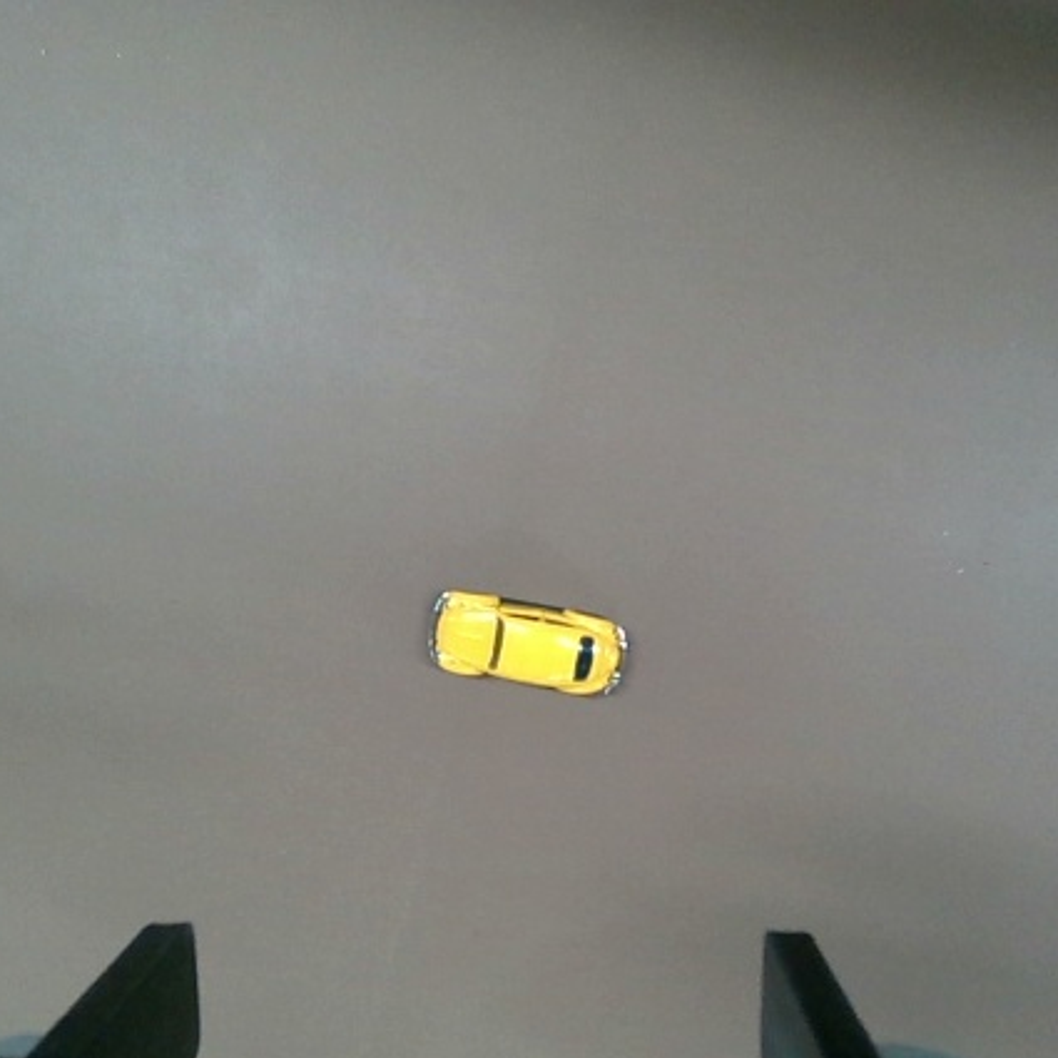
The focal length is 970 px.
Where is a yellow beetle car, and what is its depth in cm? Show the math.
Position in the image: (558, 648)
Opposite edges: (431, 626), (622, 660)
Apparent span = √((622 - 431)² + (660 - 626)²) = 194 px
Actual span ≈ 11.0 cm
Depth = focal length × actual span / apparent span = 970 × 11.0 / 194 = 55.0 cm
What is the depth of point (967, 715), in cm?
56.2
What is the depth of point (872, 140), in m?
0.529
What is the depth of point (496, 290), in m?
0.550
